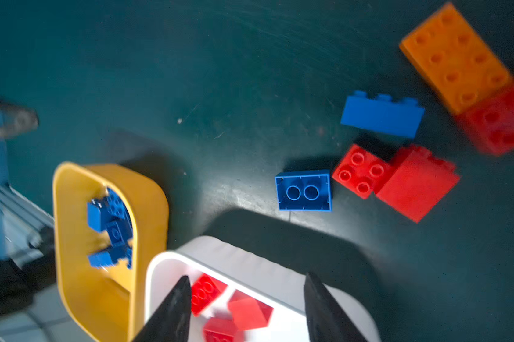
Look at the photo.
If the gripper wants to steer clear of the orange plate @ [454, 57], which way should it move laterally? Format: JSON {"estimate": "left"}
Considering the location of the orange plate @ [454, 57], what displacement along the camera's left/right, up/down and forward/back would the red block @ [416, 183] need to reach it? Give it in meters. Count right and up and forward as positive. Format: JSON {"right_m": 0.021, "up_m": 0.081, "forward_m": -0.006}
